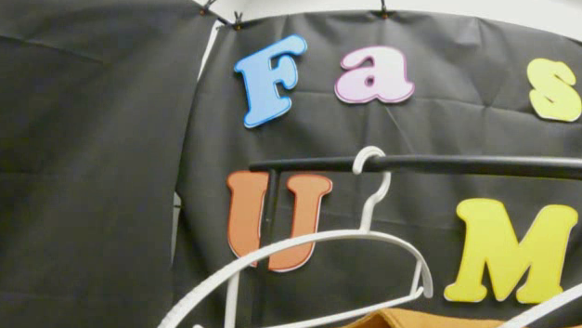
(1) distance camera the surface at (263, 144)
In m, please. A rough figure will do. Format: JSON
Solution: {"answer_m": 0.82}
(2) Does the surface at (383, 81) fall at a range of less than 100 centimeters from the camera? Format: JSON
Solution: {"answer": true}
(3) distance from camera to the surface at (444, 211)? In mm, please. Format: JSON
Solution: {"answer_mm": 603}
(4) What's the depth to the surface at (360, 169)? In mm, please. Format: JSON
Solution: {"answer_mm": 249}
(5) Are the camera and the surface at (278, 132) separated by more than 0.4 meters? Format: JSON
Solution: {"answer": true}
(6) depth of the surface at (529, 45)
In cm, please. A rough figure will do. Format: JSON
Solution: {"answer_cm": 61}
